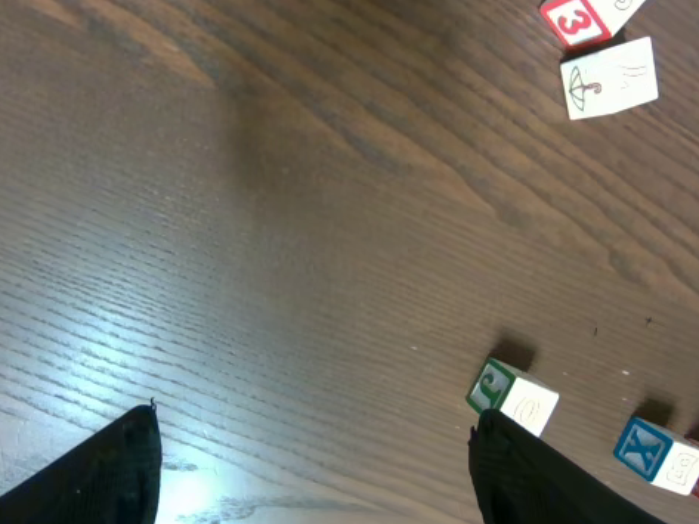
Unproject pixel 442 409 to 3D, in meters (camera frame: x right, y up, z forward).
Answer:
(0.053, -0.085, 0.281)

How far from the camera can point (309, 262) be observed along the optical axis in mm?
246

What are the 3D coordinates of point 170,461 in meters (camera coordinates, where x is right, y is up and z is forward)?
(-0.093, -0.104, 0.243)

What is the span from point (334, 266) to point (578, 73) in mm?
160

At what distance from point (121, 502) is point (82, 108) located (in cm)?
18.8

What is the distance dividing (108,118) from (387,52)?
137 mm

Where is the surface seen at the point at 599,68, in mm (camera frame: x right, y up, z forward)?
(122, 95, 243)

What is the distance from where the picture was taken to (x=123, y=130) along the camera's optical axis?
21.3 centimetres

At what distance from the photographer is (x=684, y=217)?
0.304 metres

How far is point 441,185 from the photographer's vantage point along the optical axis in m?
0.259

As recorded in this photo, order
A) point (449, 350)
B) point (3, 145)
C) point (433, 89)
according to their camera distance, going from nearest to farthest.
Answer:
1. point (3, 145)
2. point (433, 89)
3. point (449, 350)

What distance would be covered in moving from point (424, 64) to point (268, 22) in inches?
3.17

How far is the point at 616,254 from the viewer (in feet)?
0.969

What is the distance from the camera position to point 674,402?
32.6 centimetres

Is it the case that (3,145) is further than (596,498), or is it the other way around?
(3,145)

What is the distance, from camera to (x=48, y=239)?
21.1 cm

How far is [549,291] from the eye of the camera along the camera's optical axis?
0.287 m

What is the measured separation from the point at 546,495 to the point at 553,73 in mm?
253

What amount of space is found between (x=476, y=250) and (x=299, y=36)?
5.69 inches

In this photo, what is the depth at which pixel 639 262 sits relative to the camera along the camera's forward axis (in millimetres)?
301

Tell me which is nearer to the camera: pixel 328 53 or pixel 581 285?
pixel 328 53

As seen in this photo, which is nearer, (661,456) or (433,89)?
(433,89)

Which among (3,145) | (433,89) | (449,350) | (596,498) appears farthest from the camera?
(449,350)
